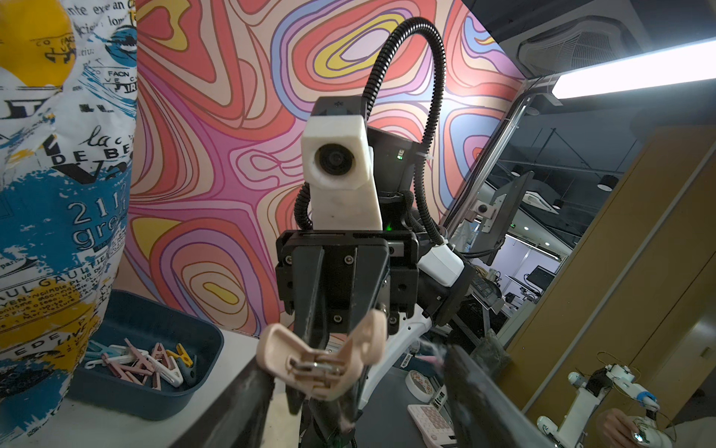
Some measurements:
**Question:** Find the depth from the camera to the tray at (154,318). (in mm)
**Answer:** It's 491 mm away.

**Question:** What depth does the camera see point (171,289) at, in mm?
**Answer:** Roughly 613 mm from the viewpoint.

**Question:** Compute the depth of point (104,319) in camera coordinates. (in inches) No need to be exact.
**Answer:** Point (104,319) sits about 18 in away.

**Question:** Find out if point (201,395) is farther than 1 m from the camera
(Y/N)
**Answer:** N

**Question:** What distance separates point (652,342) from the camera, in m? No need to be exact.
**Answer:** Approximately 1.56 m.

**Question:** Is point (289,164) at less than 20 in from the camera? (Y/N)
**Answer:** N

